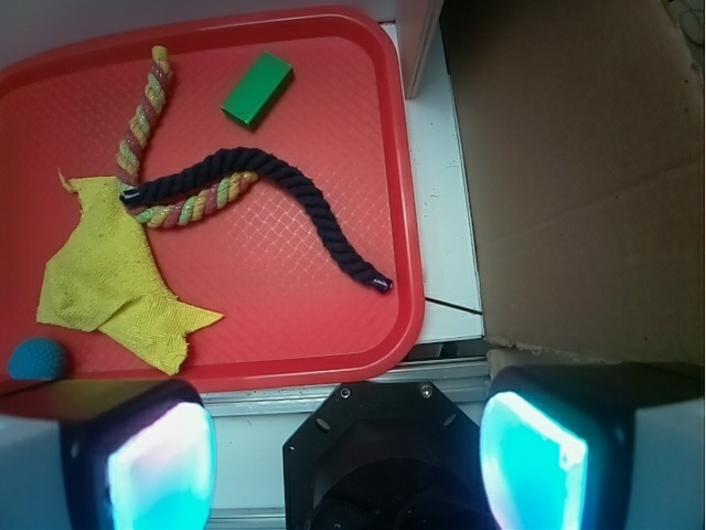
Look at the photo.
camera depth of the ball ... 26.5cm
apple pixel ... no apple in view
